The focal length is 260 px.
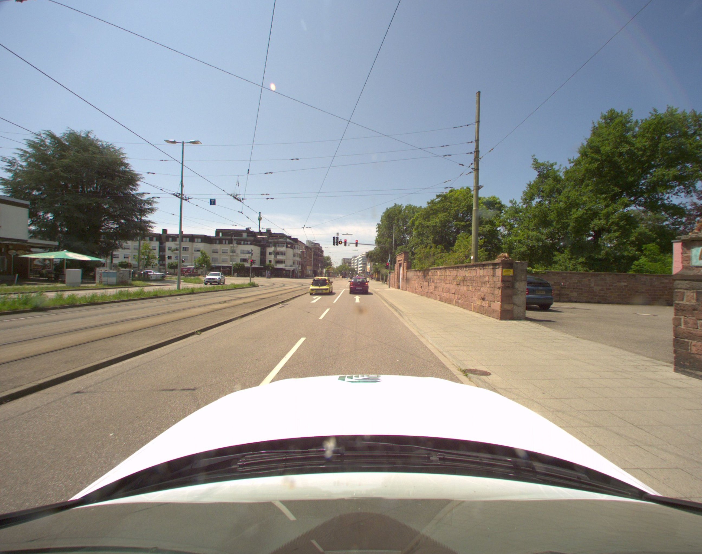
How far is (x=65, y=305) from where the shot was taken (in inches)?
399

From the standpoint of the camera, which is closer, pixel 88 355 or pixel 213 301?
pixel 88 355

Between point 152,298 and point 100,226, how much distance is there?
103 ft

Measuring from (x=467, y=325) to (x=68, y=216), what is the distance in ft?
140

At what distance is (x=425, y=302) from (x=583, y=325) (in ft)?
22.2

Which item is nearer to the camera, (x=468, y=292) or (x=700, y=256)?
(x=700, y=256)

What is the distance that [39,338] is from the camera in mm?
5897

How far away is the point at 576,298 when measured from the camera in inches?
636

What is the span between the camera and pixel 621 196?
25559mm

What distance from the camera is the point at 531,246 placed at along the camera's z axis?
2893cm

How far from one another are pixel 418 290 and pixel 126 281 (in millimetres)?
27799

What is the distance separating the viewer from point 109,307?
35.4 ft

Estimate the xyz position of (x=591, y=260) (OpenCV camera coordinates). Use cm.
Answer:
(2013, -125, 2241)

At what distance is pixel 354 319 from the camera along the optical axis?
363 inches

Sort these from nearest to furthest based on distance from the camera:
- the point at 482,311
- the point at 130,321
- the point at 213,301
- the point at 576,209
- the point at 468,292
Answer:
the point at 130,321
the point at 482,311
the point at 468,292
the point at 213,301
the point at 576,209

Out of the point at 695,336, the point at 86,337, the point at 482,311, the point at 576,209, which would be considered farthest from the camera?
the point at 576,209

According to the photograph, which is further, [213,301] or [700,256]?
[213,301]

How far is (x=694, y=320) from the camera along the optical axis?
3.82 meters

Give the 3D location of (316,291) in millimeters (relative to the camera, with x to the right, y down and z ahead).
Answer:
(-3133, 1256, 20726)

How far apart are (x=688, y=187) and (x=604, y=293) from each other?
1958 centimetres

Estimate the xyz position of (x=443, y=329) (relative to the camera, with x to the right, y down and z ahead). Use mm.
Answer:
(2426, 1473, 7299)

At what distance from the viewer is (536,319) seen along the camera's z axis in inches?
340

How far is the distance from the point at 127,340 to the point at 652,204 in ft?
109
